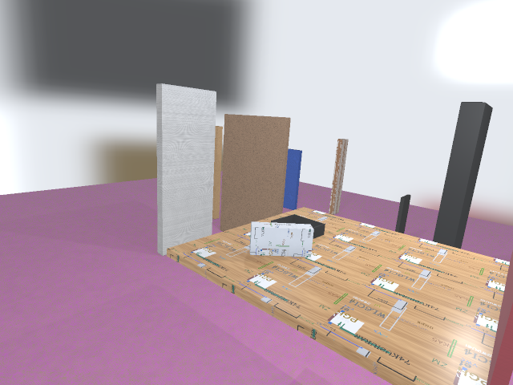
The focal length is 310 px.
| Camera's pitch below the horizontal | 13° |
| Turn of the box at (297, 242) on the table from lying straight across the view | 3° |
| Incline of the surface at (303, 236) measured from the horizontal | 90° |
